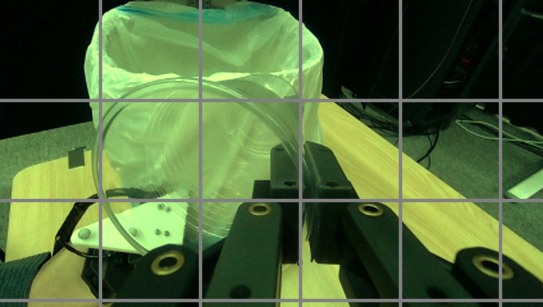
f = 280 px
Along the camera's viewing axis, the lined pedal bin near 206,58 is 33 centimetres out.
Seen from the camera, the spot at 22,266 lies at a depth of 25 centimetres.
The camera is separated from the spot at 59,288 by 24 centimetres.
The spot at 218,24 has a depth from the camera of 30 centimetres.
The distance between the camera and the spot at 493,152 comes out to 157 centimetres.
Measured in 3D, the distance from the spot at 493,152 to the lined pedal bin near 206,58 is 183 centimetres.
